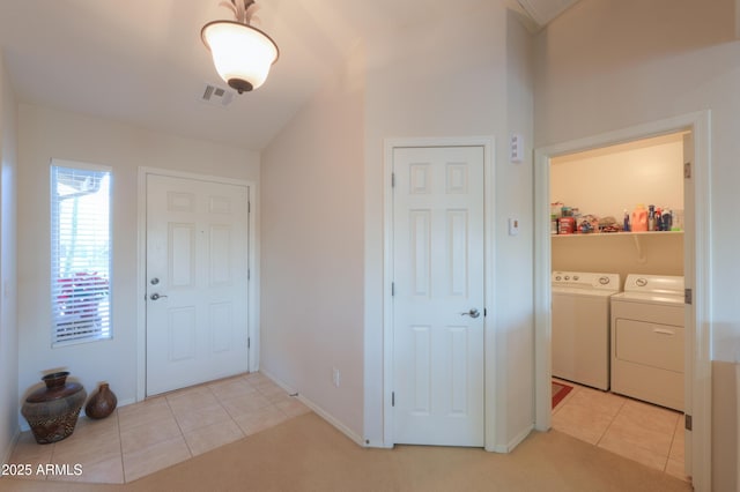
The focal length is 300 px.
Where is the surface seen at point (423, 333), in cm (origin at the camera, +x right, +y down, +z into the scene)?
(37, 61, 212)

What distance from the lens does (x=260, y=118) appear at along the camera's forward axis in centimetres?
297

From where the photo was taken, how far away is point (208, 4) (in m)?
1.81

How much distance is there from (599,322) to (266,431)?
3.12 m

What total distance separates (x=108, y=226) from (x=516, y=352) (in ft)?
11.5

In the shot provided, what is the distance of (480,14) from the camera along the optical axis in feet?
6.73

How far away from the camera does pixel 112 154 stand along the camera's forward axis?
2.72m

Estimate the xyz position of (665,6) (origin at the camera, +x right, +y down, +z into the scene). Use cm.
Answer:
(172, -139, 177)

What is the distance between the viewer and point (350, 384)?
2.27 metres

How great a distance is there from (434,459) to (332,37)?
2.95m

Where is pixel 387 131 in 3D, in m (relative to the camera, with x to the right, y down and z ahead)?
(0.13, -0.81, 2.14)

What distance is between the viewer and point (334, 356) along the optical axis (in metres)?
2.43

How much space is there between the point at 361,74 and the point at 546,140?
1.45 metres

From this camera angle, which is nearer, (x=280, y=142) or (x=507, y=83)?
(x=507, y=83)

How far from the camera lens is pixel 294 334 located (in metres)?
2.94

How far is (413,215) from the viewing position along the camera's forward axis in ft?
6.94

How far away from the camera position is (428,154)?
2.11 m

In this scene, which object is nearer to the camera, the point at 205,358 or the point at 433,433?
the point at 433,433

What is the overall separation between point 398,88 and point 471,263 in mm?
1324

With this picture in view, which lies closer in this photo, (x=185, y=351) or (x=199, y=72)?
(x=199, y=72)

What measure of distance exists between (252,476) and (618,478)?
2.20 m
